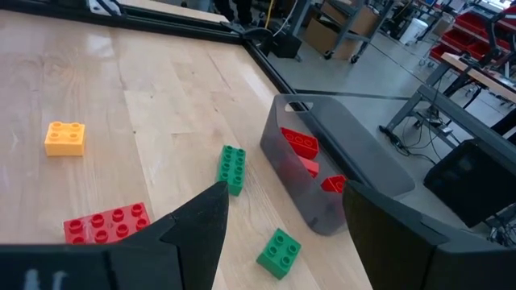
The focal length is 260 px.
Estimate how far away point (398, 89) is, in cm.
362.5
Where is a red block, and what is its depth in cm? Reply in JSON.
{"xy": [102, 228], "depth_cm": 22.3}
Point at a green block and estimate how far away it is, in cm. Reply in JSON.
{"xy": [276, 258], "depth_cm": 26.1}
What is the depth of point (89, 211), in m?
0.246
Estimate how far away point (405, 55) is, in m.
4.441
